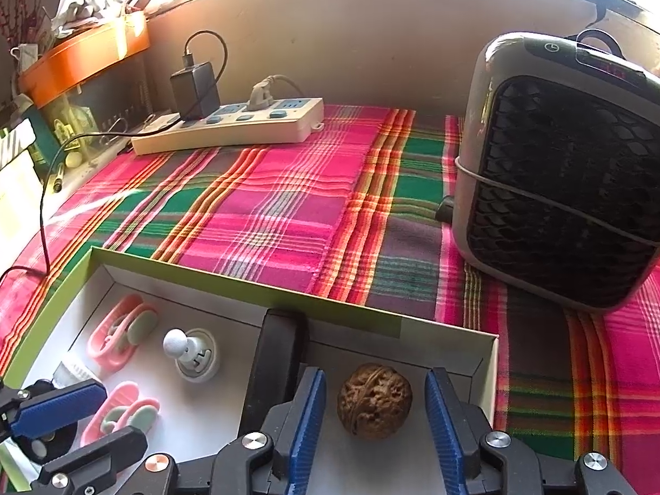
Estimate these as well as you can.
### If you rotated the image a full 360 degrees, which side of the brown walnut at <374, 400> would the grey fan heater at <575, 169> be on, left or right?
right

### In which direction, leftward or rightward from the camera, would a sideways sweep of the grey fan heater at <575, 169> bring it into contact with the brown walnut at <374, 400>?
leftward

